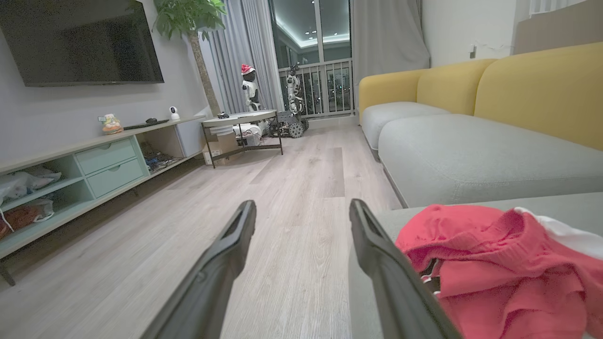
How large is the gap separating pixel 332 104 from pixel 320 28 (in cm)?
121.9

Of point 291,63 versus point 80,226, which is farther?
point 291,63

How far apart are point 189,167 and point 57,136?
1.119 m

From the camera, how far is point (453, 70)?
1.758 m

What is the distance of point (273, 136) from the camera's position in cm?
352.0

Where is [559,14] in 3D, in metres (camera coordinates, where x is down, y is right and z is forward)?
(-0.820, 1.358, 1.142)

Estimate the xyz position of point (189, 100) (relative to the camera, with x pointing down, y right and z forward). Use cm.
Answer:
(-85.9, -137.9, 287.4)

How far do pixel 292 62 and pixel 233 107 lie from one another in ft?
4.156

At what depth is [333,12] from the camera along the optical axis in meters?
3.666

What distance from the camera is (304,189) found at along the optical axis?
5.151 ft

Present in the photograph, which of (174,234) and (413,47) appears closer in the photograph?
(174,234)

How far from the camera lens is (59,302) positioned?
872 mm

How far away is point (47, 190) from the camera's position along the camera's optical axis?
122.7cm

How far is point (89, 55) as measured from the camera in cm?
169.2

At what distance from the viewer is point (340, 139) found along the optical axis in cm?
280.1

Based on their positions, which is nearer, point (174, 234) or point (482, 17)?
point (174, 234)

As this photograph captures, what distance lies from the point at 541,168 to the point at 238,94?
12.218 feet
